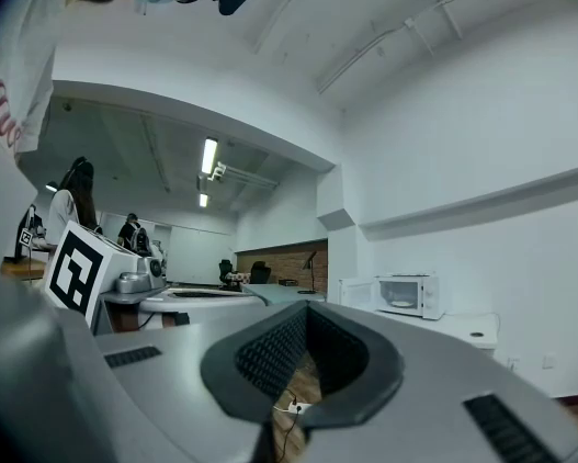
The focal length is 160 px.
The depth of pixel (263,86) is 1.3 m.
Out of pixel (271,268) and the microwave located at (411,295), the one further from the camera is pixel (271,268).
The distance between the lens and pixel (337,177) is 1.6 m.
Going straight from the microwave located at (411,295) to pixel (263,86) covers 2.3 m.
